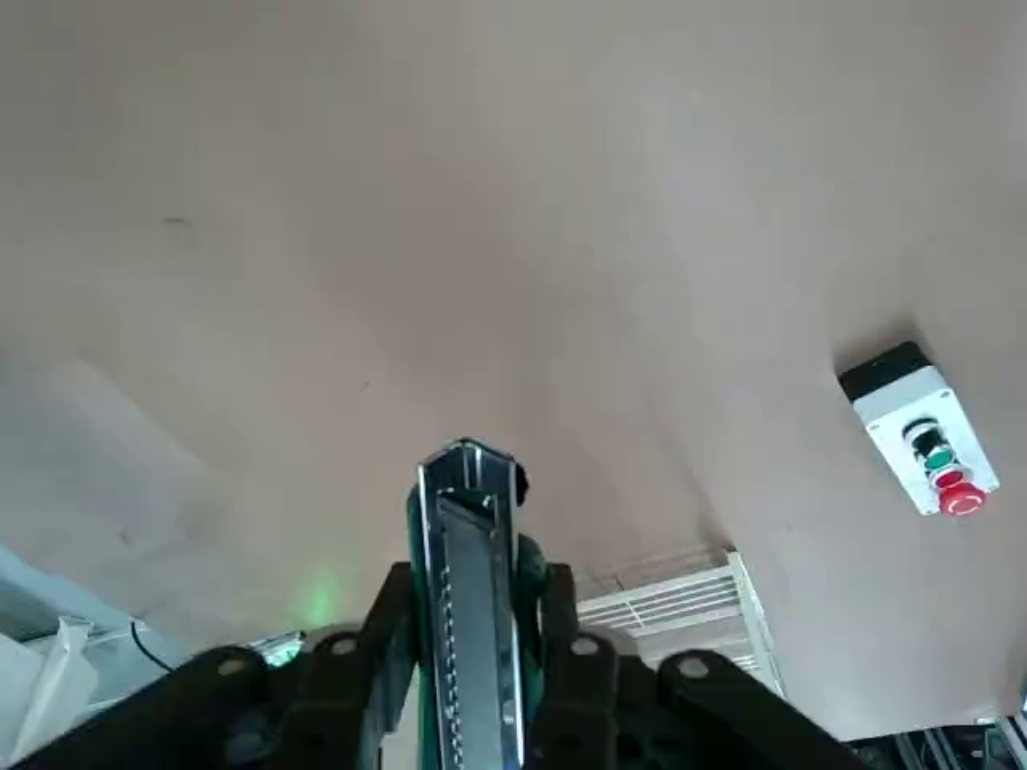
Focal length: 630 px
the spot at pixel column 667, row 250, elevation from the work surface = 0.0 cm
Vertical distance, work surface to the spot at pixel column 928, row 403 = 5.9 cm
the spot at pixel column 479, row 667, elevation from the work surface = 37.1 cm
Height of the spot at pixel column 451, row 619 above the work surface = 36.4 cm
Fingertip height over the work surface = 35.3 cm
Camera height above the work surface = 43.7 cm
